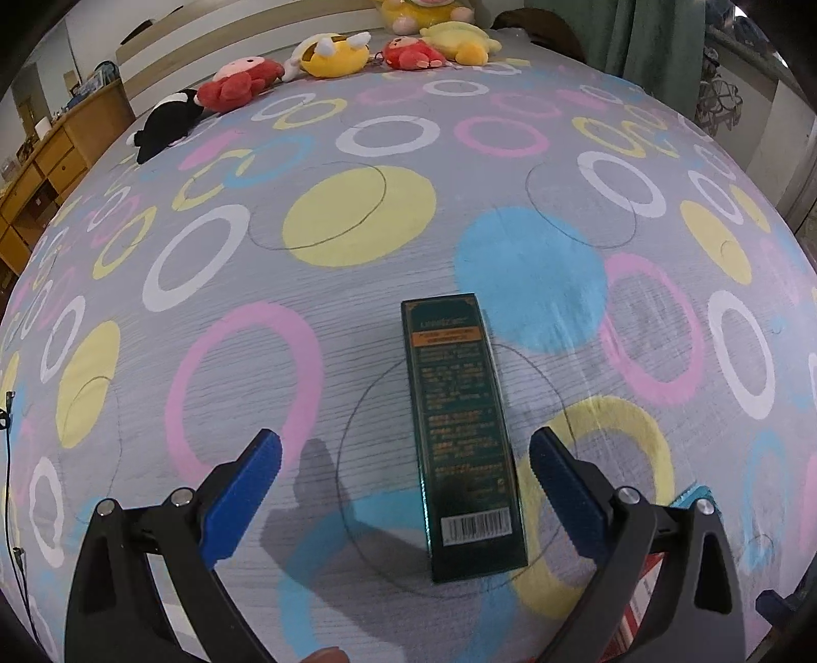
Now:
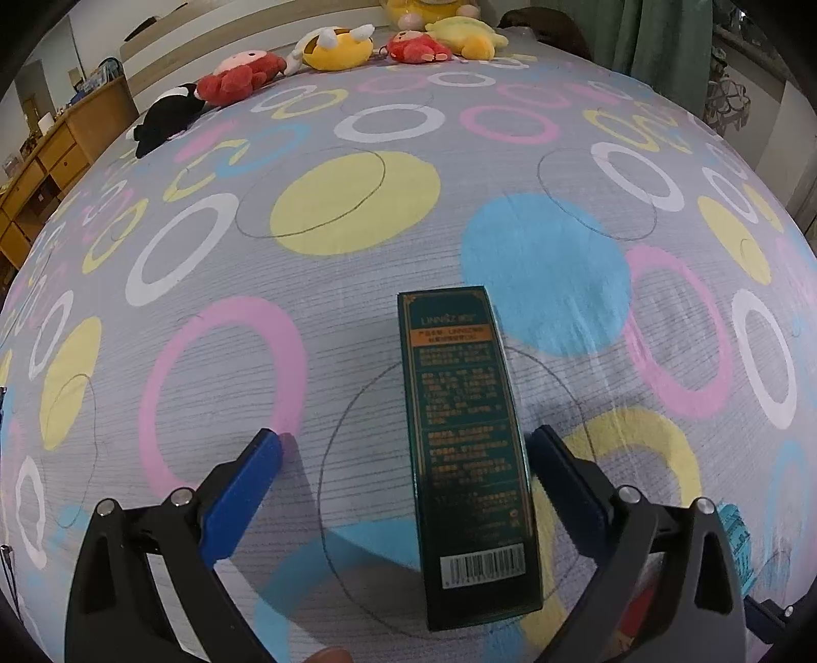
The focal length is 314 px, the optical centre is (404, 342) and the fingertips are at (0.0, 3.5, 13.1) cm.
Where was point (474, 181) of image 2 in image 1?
[467, 196]
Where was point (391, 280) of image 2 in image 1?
[396, 289]
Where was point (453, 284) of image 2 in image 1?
[448, 292]
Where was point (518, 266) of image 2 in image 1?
[506, 275]
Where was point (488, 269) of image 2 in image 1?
[479, 278]
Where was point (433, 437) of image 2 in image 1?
[432, 420]
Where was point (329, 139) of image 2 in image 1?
[331, 152]
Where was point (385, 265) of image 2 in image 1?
[390, 276]
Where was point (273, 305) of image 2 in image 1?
[291, 311]
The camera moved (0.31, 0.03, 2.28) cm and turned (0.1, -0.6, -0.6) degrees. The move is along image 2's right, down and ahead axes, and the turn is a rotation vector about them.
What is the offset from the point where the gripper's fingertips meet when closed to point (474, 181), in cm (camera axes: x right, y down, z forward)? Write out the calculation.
Same point in image 1: (467, 196)
Lens distortion: too large to triangulate
Estimated depth ≈ 17.9 cm
Right of the camera ≈ 4.5 cm
Down from the camera ≈ -10.4 cm
From the fingertips = (right, down, depth) − fingertips = (4.5, -10.4, 17.9) − (0.0, 3.5, 13.1) = (4.5, -13.9, 4.8) cm
Would closing now pinch that exact spot? no
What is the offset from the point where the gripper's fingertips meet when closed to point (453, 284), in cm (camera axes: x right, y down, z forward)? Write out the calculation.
Same point in image 1: (448, 292)
Lens distortion: small
Without the rotation = (448, 292) rotated by (-0.1, 0.6, 0.6) degrees = (452, 293)
Parallax in y = 293 − 284 = 9 px, too small to triangulate
Estimated depth ≈ 13.9 cm
Right of the camera = (x − centre x) × depth ÷ focal length = (453 − 404) × 13.9 ÷ 314 = 2.2 cm
Down from the camera = (y − centre y) × depth ÷ focal length = (284 − 342) × 13.9 ÷ 314 = -2.6 cm
From the fingertips = (right, down, depth) − fingertips = (2.2, -2.6, 13.9) − (0.0, 3.5, 13.1) = (2.2, -6.1, 0.8) cm
Would closing now pinch that exact spot? no
